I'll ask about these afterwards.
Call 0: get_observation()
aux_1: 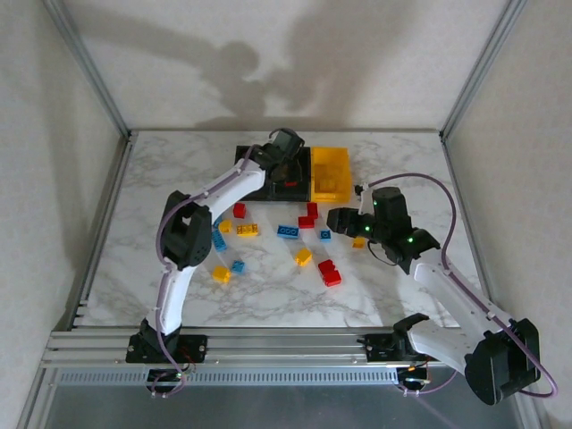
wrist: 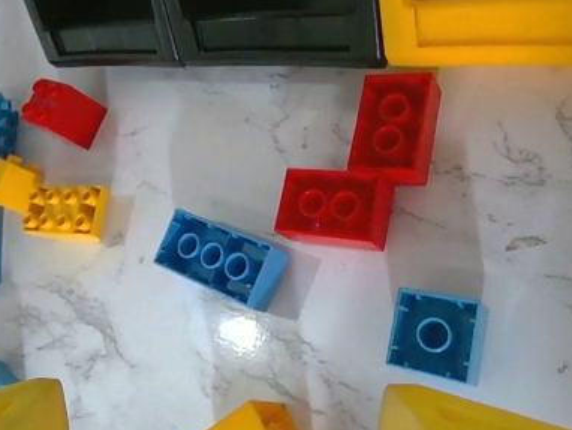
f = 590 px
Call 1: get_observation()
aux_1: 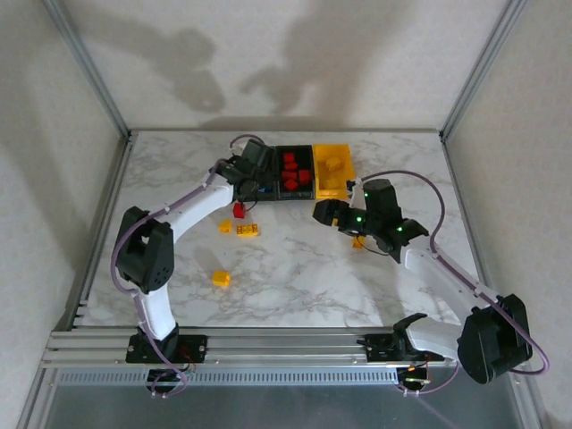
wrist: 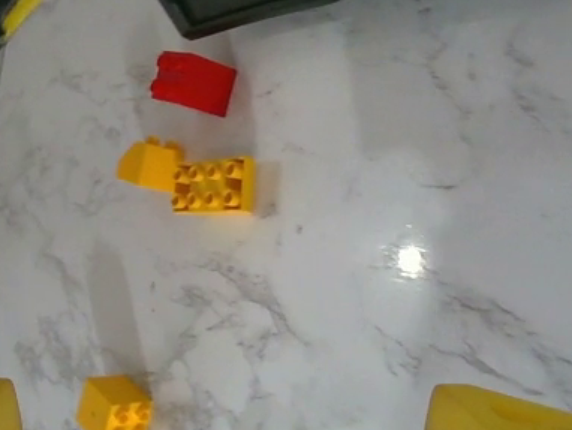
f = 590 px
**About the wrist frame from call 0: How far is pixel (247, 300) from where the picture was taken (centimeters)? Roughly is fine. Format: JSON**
{"value_cm": 28}

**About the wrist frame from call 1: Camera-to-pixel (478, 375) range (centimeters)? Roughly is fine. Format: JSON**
{"value_cm": 25}

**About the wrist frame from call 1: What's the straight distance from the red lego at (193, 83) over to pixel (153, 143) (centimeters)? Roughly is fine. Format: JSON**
{"value_cm": 6}

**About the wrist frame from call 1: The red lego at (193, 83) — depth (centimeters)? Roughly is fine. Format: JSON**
{"value_cm": 35}

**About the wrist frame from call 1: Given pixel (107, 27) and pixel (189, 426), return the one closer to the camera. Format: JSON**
{"value": "pixel (189, 426)"}

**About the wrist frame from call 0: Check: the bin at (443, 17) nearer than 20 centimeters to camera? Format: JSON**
{"value": false}

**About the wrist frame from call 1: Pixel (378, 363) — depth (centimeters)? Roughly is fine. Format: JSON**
{"value_cm": 28}

